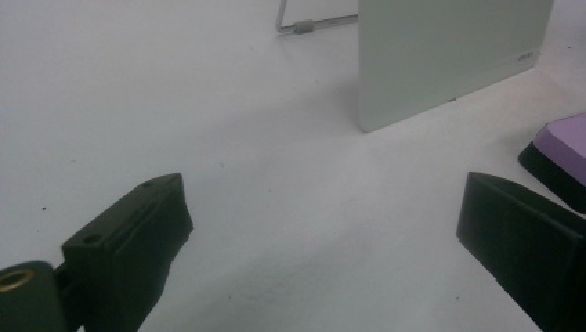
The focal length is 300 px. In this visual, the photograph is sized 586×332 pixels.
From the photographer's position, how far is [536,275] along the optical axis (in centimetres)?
6.6

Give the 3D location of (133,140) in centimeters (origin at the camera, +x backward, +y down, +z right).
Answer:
(-17.4, -1.5, -9.2)

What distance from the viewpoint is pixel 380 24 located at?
168 mm

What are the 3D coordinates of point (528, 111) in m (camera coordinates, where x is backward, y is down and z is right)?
(-0.231, -0.042, 0.185)

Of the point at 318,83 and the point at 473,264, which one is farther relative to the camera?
the point at 318,83

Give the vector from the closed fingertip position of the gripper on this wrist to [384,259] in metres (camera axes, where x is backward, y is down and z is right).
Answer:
(-0.027, 0.037, 0.033)

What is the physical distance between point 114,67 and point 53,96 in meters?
0.045

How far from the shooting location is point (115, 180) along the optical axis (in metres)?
0.154

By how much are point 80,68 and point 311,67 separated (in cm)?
17.2

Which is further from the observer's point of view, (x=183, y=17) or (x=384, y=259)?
(x=183, y=17)

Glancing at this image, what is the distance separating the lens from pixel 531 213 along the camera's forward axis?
0.217ft

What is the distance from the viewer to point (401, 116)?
0.682ft

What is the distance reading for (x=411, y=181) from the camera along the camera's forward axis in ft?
0.568

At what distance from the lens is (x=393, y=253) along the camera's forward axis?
14.2 cm

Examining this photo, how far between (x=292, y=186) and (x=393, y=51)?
0.337ft

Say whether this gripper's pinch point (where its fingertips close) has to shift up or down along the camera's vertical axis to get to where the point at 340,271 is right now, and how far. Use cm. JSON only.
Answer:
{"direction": "down", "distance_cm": 4.1}

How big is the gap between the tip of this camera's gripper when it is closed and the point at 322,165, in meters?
0.064

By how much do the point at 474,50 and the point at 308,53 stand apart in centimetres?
12.8

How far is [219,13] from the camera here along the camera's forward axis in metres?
0.296

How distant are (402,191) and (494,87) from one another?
15.8 cm

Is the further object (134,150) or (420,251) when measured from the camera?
(134,150)

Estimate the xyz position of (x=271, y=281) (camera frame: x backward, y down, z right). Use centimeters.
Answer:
(-12.8, 5.0, -0.9)

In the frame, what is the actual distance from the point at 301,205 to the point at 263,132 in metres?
0.058

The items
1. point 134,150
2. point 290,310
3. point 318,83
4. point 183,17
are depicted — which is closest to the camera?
point 290,310

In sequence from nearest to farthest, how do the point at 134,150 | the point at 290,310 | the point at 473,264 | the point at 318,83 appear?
the point at 290,310 → the point at 473,264 → the point at 134,150 → the point at 318,83

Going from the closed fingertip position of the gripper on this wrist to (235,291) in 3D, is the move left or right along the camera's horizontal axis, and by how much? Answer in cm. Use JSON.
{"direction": "left", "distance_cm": 3.4}

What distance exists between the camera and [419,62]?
197mm
